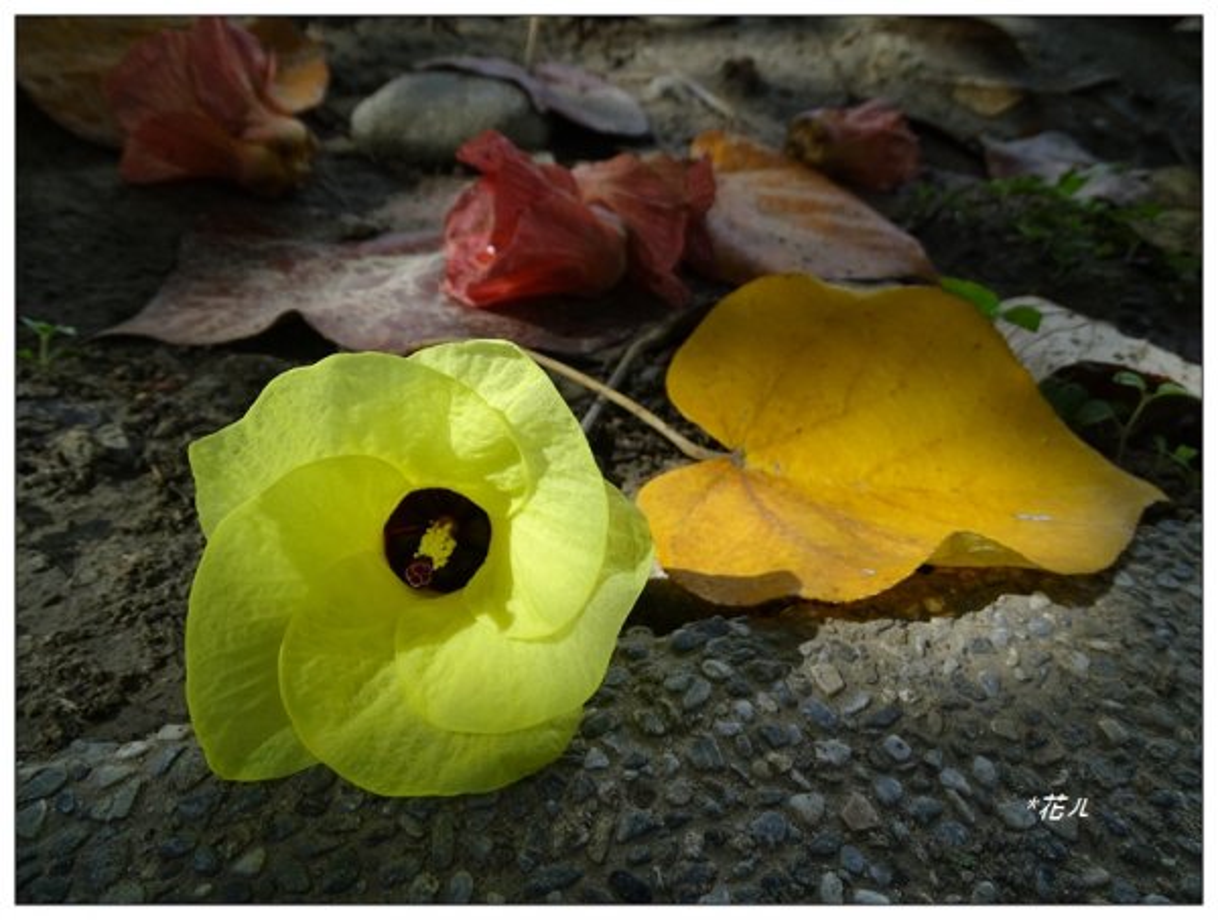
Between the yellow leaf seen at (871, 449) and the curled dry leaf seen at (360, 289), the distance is 12 cm.
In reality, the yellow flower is 8 cm wide.
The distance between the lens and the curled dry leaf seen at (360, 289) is 37 cm.
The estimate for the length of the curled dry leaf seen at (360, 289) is 12 cm.
